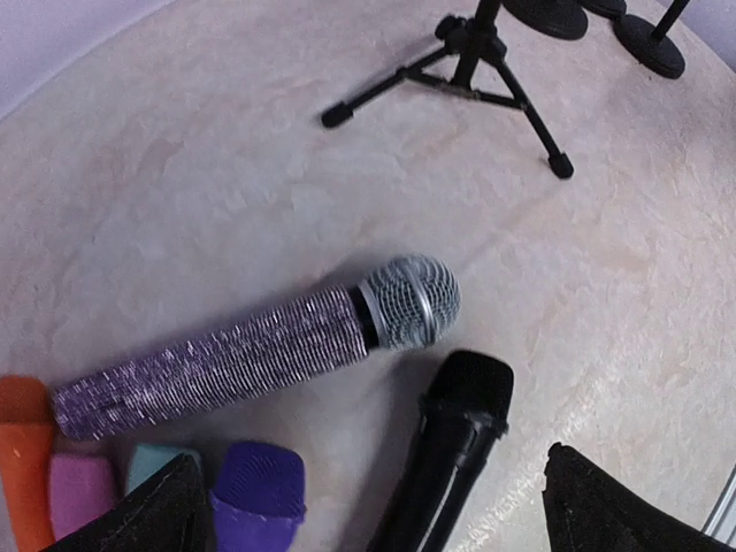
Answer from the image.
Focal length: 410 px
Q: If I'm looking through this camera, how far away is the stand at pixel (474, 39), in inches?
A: 9.3
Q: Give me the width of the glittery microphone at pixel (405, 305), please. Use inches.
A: 1.5
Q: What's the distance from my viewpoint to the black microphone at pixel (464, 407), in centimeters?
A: 18.2
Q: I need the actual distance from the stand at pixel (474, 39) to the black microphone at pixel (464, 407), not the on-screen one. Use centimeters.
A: 22.9
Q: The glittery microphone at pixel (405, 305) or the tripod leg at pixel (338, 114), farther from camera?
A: tripod leg
